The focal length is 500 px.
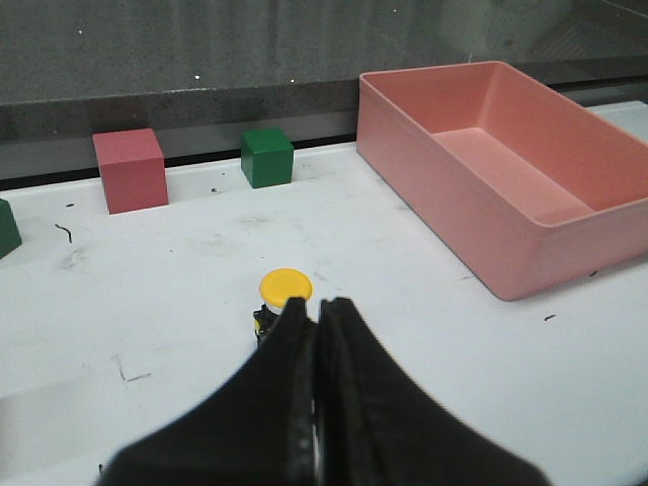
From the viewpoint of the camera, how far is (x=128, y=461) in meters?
0.06

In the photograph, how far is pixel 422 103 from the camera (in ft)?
2.21

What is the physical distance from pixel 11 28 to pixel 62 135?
0.21 m

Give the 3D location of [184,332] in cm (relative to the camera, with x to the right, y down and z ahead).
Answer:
(-11.5, 9.2, 40.8)

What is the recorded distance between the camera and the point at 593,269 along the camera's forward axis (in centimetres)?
51.5

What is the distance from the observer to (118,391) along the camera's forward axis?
1.185 feet

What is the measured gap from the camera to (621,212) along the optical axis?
441 millimetres

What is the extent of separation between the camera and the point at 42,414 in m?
0.34

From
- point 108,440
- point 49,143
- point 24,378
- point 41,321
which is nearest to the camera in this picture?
point 108,440

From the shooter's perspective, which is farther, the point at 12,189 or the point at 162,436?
the point at 12,189

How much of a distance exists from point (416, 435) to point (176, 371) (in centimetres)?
34.8

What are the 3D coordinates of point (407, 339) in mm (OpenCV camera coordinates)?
(71, 102, 428)

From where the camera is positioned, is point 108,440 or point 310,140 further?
point 310,140

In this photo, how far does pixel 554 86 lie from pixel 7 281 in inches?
32.04

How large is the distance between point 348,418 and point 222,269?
1.334 ft

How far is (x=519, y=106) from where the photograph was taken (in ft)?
2.27

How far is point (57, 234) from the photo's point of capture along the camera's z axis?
0.48m

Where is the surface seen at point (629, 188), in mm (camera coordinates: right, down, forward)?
(349, -36, 575)

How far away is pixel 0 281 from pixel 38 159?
0.504 ft

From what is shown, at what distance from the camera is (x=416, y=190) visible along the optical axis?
554 millimetres

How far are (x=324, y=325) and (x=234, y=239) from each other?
1.314ft

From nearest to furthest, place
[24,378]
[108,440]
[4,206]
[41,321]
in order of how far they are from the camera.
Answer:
[108,440]
[24,378]
[41,321]
[4,206]

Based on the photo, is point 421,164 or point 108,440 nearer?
point 108,440
